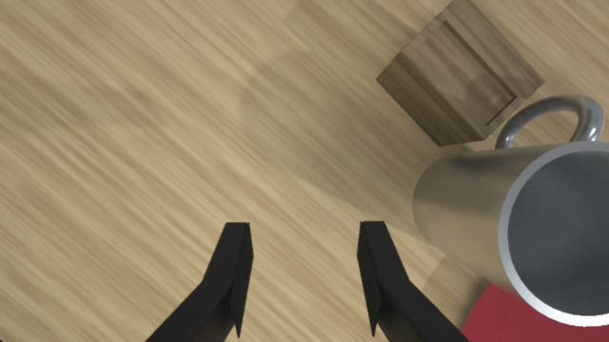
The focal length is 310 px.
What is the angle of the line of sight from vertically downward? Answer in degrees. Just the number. 1
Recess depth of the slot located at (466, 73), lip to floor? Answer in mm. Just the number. 4
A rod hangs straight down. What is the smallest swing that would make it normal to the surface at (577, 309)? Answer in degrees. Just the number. 90
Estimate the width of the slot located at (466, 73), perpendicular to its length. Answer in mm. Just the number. 25
